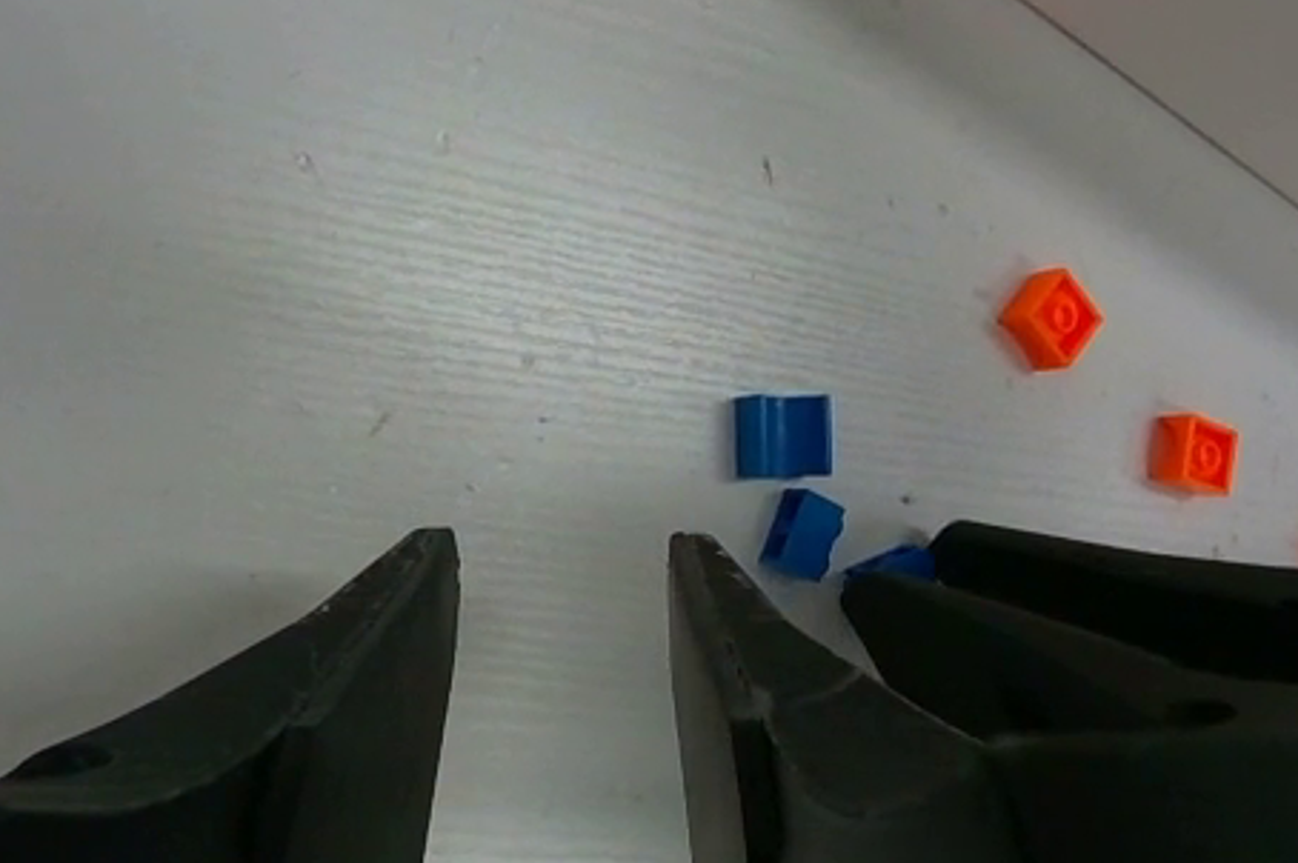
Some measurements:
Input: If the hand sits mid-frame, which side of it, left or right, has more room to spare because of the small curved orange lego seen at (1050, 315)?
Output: left
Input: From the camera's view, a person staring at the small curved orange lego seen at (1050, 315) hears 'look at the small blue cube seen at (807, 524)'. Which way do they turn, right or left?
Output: left
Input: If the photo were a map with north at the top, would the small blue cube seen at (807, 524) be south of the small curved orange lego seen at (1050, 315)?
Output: yes
